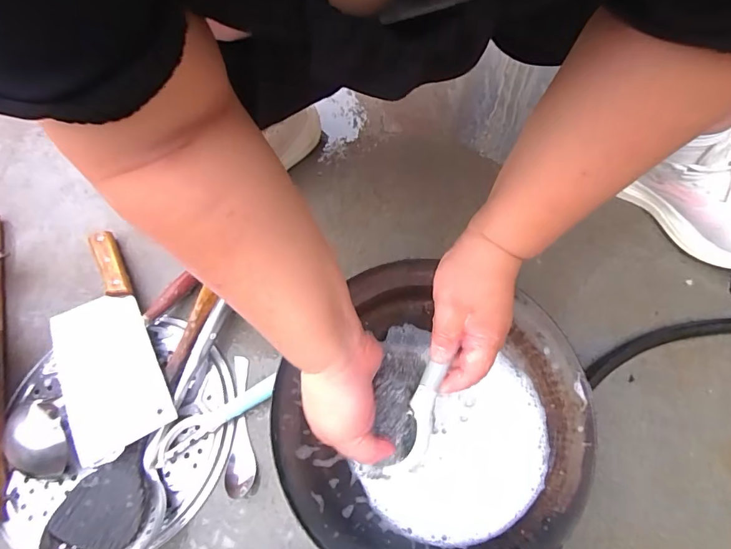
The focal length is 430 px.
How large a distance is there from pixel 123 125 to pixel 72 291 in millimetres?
507

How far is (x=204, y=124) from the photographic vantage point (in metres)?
0.25

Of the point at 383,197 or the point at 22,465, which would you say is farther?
the point at 383,197

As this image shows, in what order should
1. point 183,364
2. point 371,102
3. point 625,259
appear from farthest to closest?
1. point 371,102
2. point 625,259
3. point 183,364

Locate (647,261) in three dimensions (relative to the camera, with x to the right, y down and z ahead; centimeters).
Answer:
(38.0, -1.8, 57.5)

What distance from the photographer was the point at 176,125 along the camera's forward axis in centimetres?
23.7

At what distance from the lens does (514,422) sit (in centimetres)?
47.4

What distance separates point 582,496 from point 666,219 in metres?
0.38

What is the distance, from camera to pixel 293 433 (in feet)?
1.47

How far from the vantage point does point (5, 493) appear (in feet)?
1.60

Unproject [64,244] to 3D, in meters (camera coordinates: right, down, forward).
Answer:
(-0.460, -0.046, 0.652)

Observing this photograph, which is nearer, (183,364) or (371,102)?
(183,364)

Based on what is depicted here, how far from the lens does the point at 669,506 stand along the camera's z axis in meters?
0.46

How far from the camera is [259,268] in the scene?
0.28 meters

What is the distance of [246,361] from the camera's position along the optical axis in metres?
0.55

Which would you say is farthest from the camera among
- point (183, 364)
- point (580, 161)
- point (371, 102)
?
point (371, 102)

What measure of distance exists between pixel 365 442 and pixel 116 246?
48.7 centimetres

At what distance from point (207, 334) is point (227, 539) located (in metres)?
0.23

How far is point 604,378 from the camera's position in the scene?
20.28 inches

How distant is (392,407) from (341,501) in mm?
155

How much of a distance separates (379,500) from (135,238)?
0.51m

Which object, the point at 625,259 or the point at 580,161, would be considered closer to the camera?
the point at 580,161

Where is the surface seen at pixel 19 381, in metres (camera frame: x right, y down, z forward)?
(-0.446, 0.138, 0.550)
